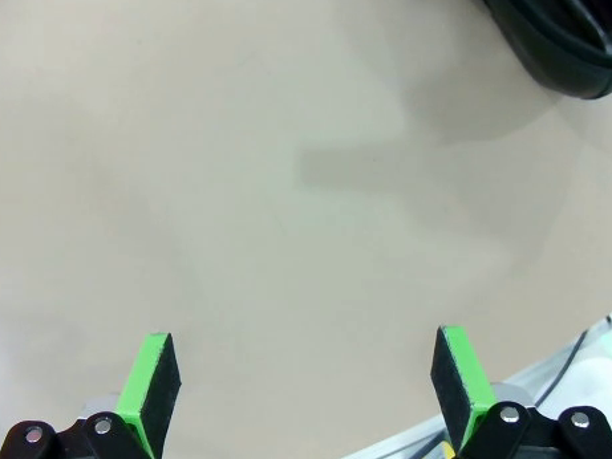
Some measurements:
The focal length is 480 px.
Point 497,193 appears at a camera distance of 318 mm.
Comparing point 53,417 with point 162,19, the object at greater depth is point 53,417.
Judging by eye, point 272,330 is 368 mm from the camera.
Point 243,154 has a depth from the camera of 332 mm.
